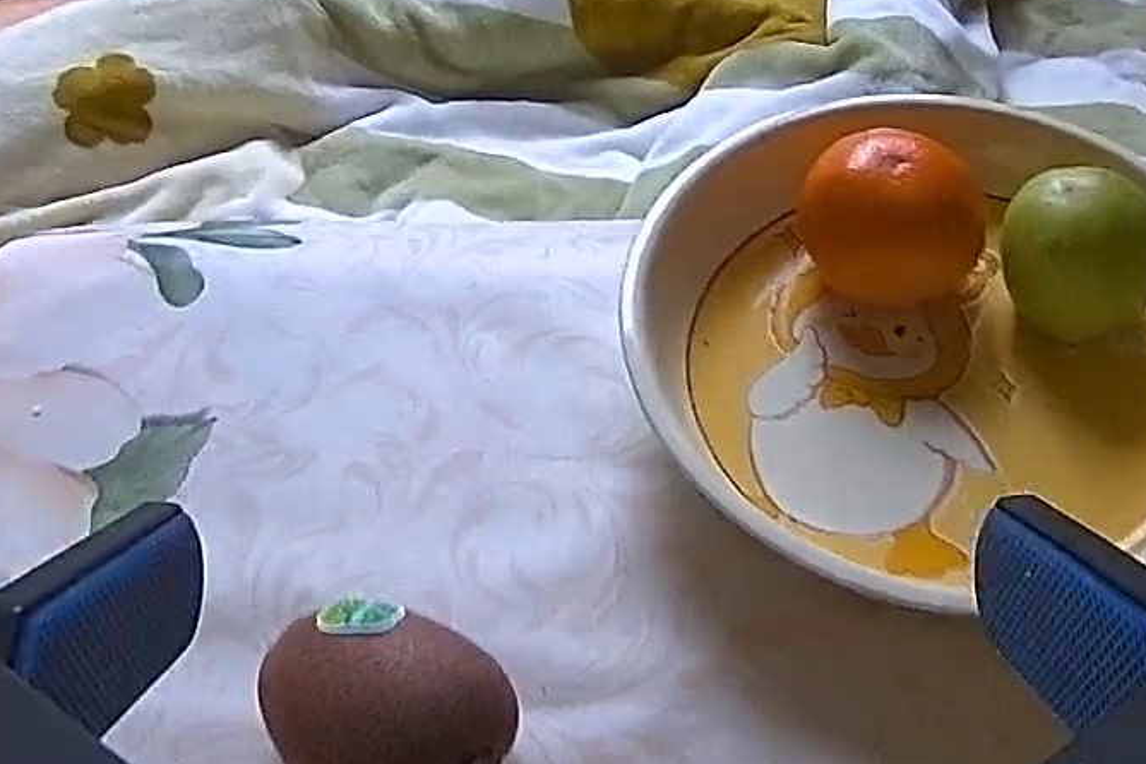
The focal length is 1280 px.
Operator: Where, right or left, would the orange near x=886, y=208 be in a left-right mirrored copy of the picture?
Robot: left
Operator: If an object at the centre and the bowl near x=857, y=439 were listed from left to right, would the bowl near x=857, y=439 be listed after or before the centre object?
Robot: after
